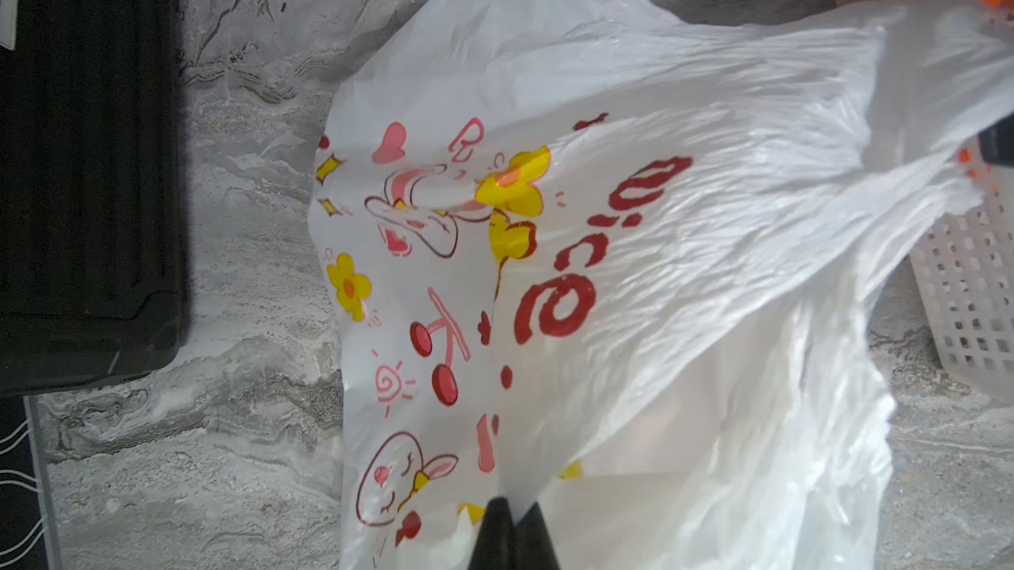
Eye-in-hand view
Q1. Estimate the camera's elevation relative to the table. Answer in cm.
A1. 29.2 centimetres

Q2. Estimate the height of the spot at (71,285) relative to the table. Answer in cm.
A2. 9.1 centimetres

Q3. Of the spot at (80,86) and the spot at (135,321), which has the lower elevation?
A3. The spot at (135,321)

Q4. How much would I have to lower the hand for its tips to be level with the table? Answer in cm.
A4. 19.2 centimetres

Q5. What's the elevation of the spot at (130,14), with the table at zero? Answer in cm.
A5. 5.2 centimetres

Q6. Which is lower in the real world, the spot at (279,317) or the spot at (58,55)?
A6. The spot at (279,317)

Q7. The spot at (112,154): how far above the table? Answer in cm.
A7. 6.7 centimetres

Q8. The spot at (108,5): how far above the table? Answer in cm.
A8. 6.7 centimetres

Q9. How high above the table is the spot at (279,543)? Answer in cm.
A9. 0.0 centimetres

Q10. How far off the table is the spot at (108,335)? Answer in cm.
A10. 7.1 centimetres

